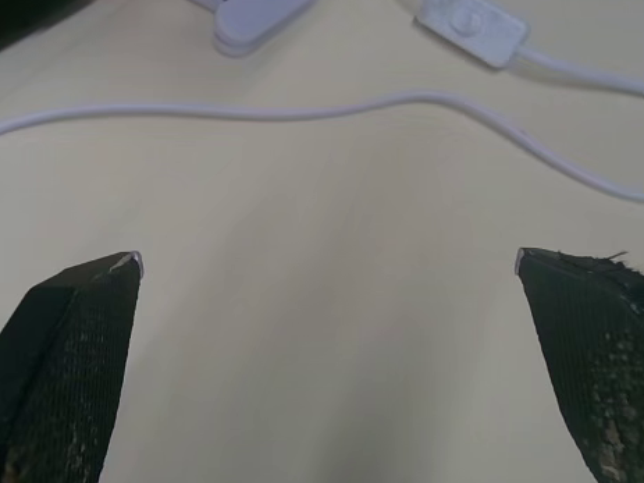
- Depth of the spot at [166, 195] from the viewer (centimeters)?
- Somewhere near 23.1cm.
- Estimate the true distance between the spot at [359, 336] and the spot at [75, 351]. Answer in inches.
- Just about 5.6in.
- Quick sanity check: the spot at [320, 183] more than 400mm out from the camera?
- No.
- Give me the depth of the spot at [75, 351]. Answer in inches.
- About 2.8in from the camera.
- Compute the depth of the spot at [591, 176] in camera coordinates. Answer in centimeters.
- Looks like 25.0cm.
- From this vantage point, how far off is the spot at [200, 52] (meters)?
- I'd estimate 0.282m.
